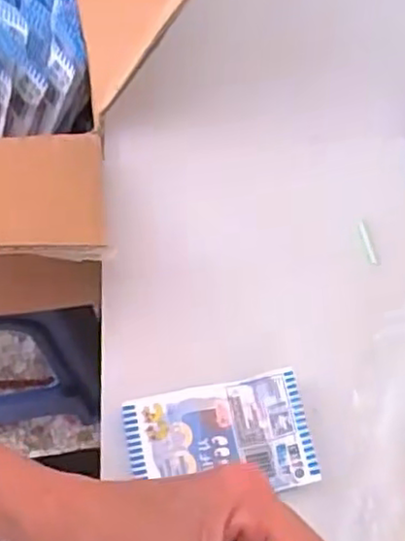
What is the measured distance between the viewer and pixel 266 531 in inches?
9.84

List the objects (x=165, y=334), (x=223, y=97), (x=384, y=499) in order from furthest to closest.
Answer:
(x=223, y=97)
(x=165, y=334)
(x=384, y=499)

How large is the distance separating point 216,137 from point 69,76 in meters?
0.118

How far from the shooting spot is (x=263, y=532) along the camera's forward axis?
0.249 m

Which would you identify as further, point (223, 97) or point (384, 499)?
point (223, 97)

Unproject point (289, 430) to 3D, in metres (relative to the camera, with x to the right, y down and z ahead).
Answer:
(0.051, 0.094, 0.380)

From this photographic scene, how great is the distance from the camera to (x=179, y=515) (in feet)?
0.827

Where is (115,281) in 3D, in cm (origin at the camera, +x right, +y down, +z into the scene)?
(-5.6, 0.8, 43.3)

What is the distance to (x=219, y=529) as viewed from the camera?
0.813 feet

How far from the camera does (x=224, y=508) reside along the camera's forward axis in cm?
25.1

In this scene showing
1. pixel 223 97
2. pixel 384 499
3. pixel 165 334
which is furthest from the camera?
pixel 223 97

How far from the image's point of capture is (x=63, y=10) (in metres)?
0.528

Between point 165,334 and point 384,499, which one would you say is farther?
point 165,334

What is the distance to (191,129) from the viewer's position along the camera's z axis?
54.3cm

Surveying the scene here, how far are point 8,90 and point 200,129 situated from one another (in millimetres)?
144

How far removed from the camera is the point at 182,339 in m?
0.446

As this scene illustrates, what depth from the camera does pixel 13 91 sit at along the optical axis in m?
0.520

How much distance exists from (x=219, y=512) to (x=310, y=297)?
0.771ft

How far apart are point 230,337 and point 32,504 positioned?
0.210 metres

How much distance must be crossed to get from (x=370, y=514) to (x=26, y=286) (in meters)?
0.410

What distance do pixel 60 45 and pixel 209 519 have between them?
1.288 feet

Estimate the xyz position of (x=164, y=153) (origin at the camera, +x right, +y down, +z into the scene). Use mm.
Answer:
(-28, -87, 525)
